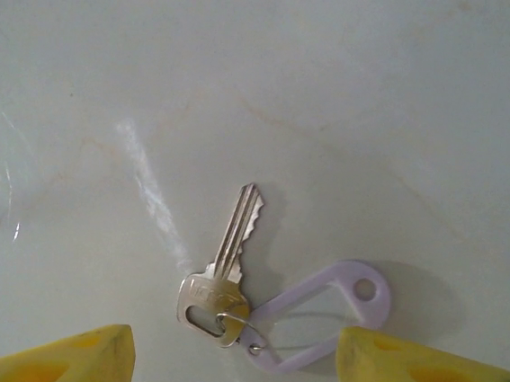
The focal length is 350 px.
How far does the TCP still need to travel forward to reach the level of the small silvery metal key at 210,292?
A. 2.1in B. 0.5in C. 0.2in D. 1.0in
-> D. 1.0in
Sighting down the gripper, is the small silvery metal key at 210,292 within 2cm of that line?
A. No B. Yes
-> B. Yes
